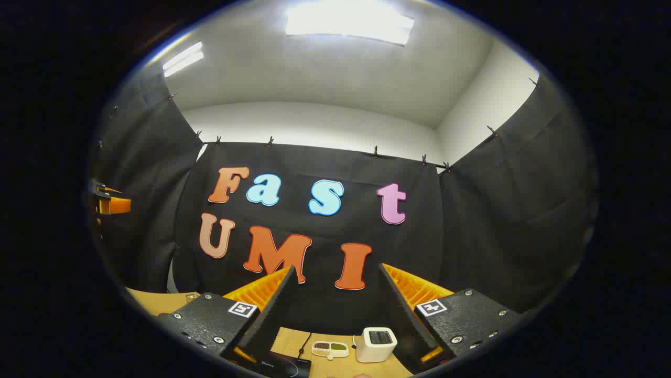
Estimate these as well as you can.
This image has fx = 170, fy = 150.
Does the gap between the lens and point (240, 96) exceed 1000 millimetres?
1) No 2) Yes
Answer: 2
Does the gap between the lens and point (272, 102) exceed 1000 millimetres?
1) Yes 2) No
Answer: 1
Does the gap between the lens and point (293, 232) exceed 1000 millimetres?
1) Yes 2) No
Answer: 2
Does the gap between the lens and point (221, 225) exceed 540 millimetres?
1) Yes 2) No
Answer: 1
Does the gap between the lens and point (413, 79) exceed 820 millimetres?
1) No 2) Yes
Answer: 2
